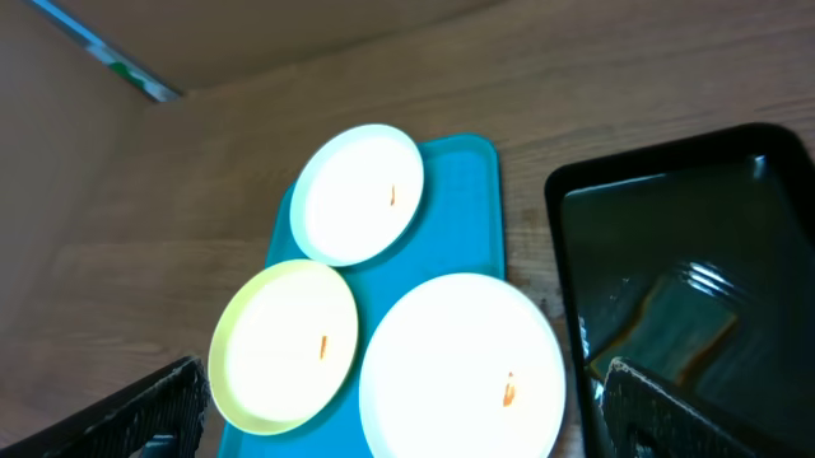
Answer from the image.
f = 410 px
**State whether the turquoise tray @ x=451, y=242 appears left or right of the gripper.**
right

**How far does the camera sit from the turquoise tray @ x=451, y=242, in centimetres?**
around 44.0cm

